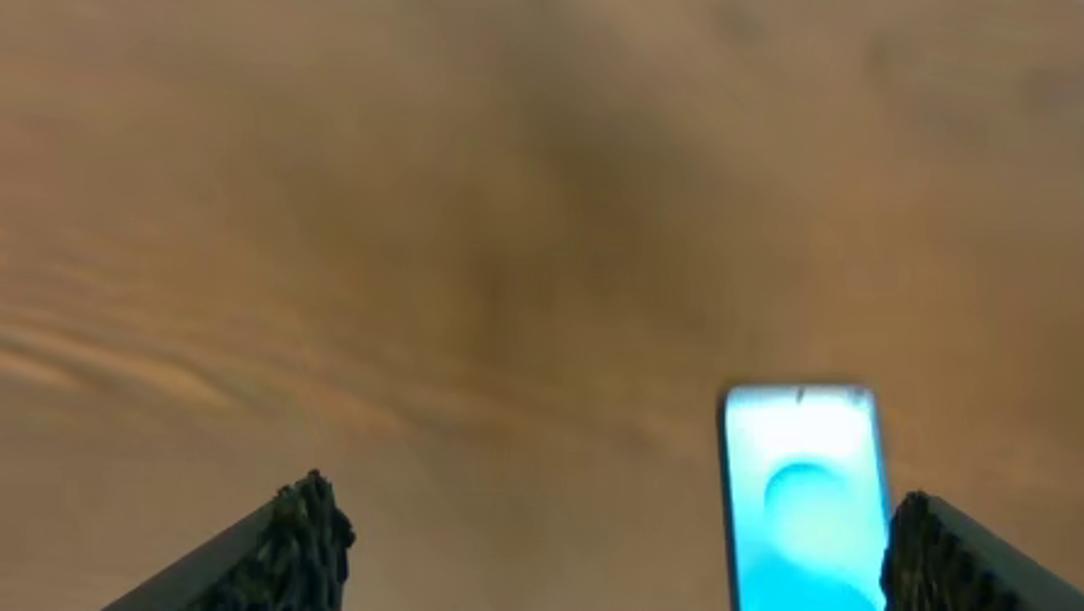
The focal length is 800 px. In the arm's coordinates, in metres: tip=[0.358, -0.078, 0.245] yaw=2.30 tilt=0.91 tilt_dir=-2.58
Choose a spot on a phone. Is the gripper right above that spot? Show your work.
Phone: pixel (806, 492)
Going straight down, the gripper lands at: (477, 603)
Offset right in the picture ≈ 0.143 m
Offset up in the picture ≈ 0.048 m
Picture right, in the arm's axes = (cos(yaw), sin(yaw)) = (cos(2.30), sin(2.30)) = (-0.666, 0.746)
Picture up, in the arm's axes = (-sin(yaw), cos(yaw)) = (-0.746, -0.666)
Move = offset right · picture right + offset up · picture up = 0.143 · (-0.666, 0.746) + 0.048 · (-0.746, -0.666) = (-0.131, 0.075) m
Target = tip + move = (0.358, -0.078) + (-0.131, 0.075) = (0.227, -0.003) m
Length of the move = √((-0.131)² + 0.075²) = 0.151 m
Lined up (within 0.02 m)? 0.151 ≥ 0.02, so no
